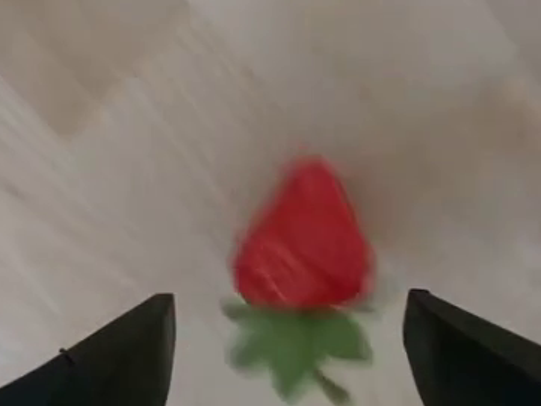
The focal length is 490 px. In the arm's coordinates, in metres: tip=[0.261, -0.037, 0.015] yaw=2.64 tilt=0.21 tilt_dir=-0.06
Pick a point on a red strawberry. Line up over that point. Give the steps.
Red strawberry: at (304, 257)
Spot straight below the gripper: (296, 261)
Error right in the image ≈ 0.003 m
Error up in the image ≈ 0.012 m
Image right, in the arm's axes = (cos(yaw), sin(yaw)) = (cos(2.64), sin(2.64)) = (-0.877, 0.481)
Image up, in the arm's axes = (-sin(yaw), cos(yaw)) = (-0.481, -0.877)
Move = error right × image right + error up × image up = 0.003 × (-0.877, 0.481) + 0.012 × (-0.481, -0.877) = (-0.008, -0.009) m
Goal = tip + move = (0.261, -0.037) + (-0.008, -0.009) = (0.253, -0.046) m
Distance to move = √((-0.008)² + (-0.009)²) = 0.012 m
Lined up already (within 0.02 m)? 0.012 < 0.02, so yes
